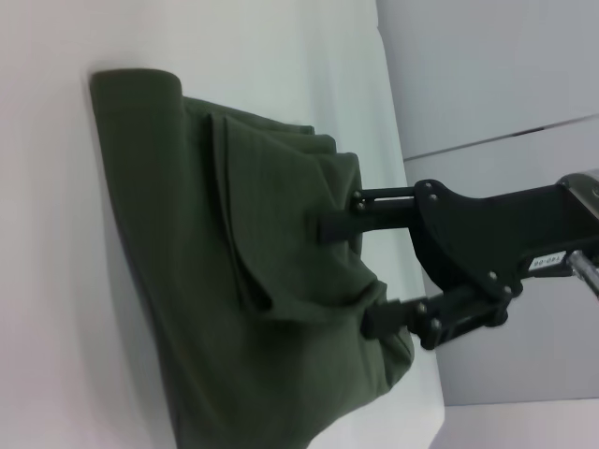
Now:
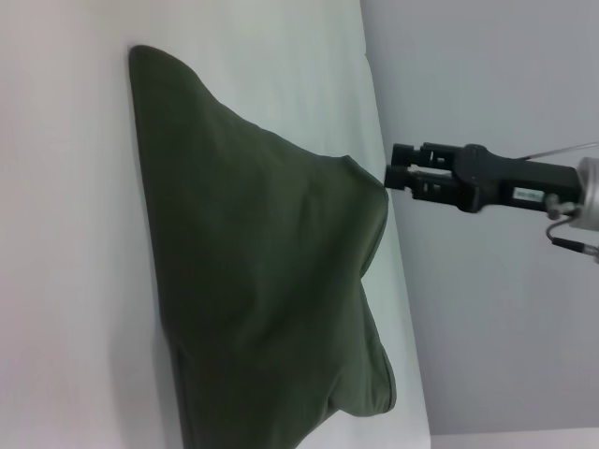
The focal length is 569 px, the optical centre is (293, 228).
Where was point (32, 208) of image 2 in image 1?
[49, 171]
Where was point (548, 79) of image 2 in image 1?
[563, 48]
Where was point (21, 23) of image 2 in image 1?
out of view
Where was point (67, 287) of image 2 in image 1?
[84, 246]
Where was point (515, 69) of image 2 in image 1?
[529, 40]
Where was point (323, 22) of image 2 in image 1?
out of view
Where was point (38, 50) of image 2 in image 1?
[52, 23]
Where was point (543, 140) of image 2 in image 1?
[557, 111]
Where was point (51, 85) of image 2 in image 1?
[64, 57]
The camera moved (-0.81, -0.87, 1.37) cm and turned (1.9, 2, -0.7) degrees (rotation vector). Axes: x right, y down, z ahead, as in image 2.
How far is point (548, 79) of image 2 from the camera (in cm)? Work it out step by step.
Same point in image 1: (563, 48)
Lens distortion: small
With the camera's turn undone = (563, 48) rotated by (-1.9, -2, 0.7) degrees = (539, 74)
Disparity in x = 539 - 548 = -9 px, too small to triangulate
Depth by eye ≈ 79.9 cm
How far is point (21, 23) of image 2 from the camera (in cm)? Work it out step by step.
Same point in image 1: out of view, so can't triangulate
Depth by eye ≈ 22.8 cm
